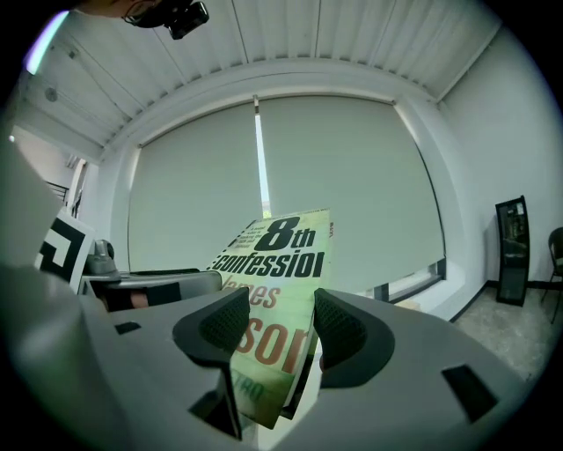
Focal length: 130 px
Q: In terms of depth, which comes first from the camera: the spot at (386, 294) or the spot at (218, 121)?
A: the spot at (386, 294)
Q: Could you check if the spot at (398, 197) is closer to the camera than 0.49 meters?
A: no
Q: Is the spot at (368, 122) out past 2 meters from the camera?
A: no
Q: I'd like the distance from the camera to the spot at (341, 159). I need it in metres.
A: 0.97 meters
